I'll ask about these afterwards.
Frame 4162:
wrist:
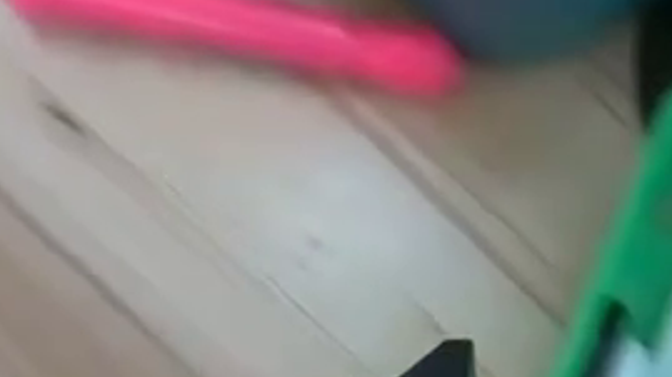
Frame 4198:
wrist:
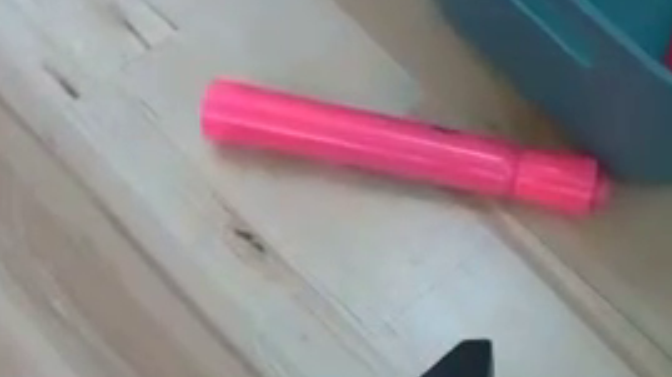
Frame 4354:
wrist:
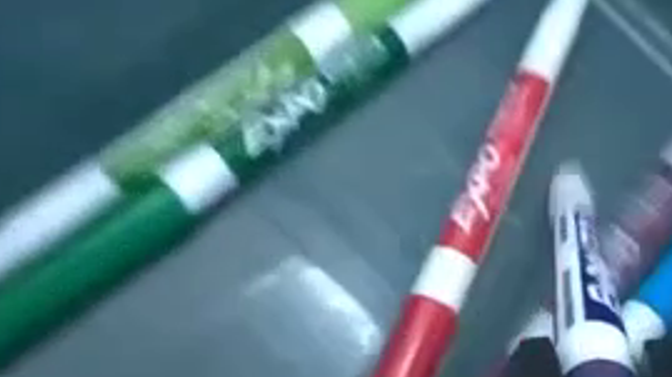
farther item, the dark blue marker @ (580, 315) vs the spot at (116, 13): The spot at (116, 13)
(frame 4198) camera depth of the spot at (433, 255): 24.0 cm
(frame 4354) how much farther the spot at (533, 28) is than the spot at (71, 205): 3.0 cm
